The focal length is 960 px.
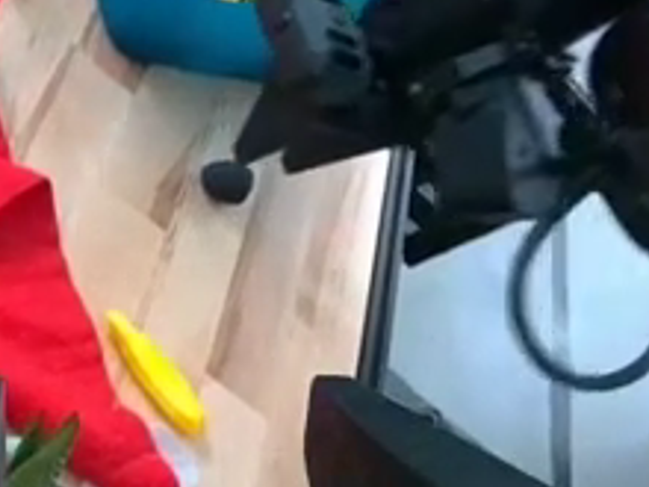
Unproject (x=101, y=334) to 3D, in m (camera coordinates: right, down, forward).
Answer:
(-0.097, 0.040, 0.410)

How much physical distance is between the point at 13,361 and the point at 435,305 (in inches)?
82.76

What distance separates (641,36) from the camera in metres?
0.385

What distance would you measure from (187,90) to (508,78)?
0.632ft

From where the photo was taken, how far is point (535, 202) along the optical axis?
405 millimetres

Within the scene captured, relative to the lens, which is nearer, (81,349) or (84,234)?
(81,349)

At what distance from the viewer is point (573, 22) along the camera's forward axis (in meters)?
0.402

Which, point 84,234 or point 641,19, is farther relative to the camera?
point 84,234

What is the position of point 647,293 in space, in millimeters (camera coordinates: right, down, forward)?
(1013, 166, 3453)

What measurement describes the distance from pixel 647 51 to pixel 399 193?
0.284 meters

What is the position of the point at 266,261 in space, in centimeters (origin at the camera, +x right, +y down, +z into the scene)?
(-3.2, 1.0, 52.1)

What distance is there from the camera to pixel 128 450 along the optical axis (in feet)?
1.250

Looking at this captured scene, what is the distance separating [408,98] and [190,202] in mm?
133

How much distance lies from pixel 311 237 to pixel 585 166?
0.187 meters

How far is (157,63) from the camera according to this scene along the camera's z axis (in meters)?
0.516

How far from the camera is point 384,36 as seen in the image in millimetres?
417

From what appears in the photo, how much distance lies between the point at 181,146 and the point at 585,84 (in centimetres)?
19.8

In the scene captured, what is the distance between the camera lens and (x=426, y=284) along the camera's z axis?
2431 millimetres

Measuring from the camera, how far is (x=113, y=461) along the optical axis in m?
0.373

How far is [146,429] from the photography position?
1.288 feet
